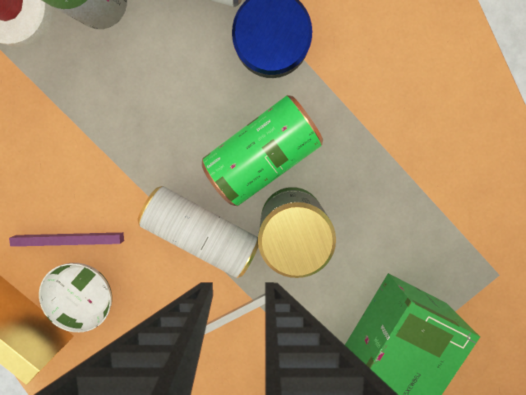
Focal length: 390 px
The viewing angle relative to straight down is 10°.
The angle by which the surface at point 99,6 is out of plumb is 0°.
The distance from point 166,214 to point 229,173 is 86 mm.
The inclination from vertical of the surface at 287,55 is 90°.
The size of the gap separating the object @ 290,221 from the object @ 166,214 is 7 mm.
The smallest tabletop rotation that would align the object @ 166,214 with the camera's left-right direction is 29°.
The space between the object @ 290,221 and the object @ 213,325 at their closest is 58 mm.
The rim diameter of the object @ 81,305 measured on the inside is 86 mm.
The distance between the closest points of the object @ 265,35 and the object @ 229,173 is 23 mm.
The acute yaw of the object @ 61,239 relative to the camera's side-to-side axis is 2°.
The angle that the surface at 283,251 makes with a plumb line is 90°.
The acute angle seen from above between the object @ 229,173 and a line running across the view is 36°.
